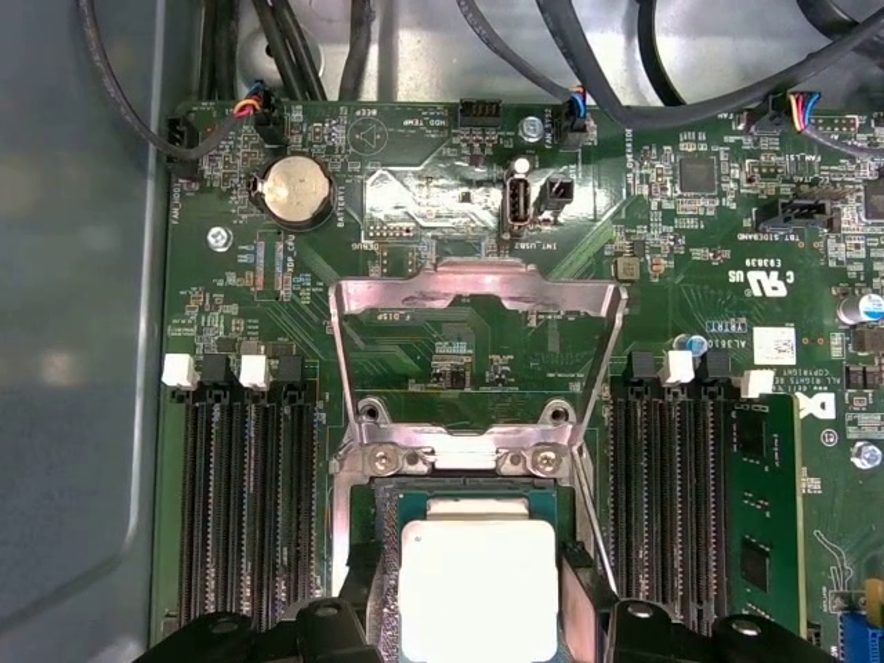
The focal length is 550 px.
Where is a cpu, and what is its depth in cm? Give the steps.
Position in the image: (477, 582)
Opposite edges: (398, 580), (557, 580)
Size in the image = 557 - 398 = 159 px
Physical size: about 4.0 cm
Depth = focal length * physical size / size in the image = 550 * 4.0 / 159 = 13.8 cm
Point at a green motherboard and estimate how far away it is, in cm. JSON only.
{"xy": [456, 181], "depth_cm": 16.8}
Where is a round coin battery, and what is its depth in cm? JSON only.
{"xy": [293, 188], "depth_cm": 16.1}
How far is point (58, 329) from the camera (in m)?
0.122
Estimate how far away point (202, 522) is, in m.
0.156
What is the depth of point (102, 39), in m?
0.137
